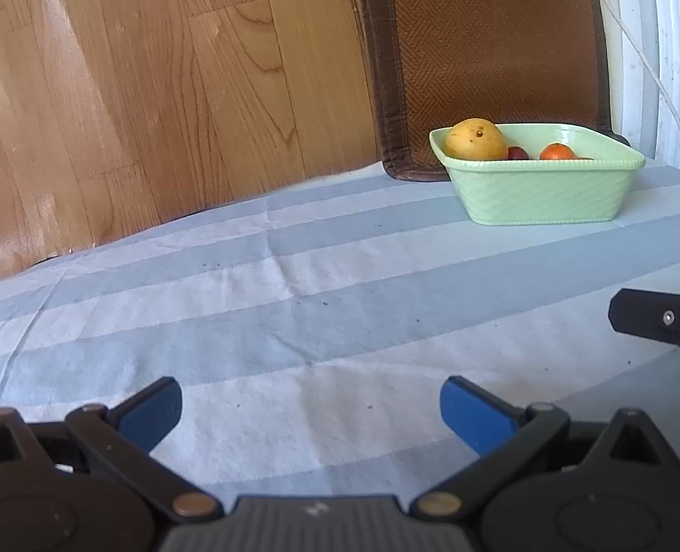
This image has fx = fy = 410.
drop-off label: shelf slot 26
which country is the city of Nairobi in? Nairobi is in Kenya.
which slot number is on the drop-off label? slot 26
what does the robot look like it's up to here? It's probably a pick-and-place job with the fruit, though nothing is being held yet.
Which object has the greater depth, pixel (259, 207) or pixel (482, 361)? pixel (259, 207)
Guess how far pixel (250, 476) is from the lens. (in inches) 5.9 in
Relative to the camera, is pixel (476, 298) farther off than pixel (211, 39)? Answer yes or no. no
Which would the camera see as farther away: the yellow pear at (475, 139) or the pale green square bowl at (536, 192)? the yellow pear
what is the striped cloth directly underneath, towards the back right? the light green basket
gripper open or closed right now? The gripper is open, with a wide gap between its fingers.
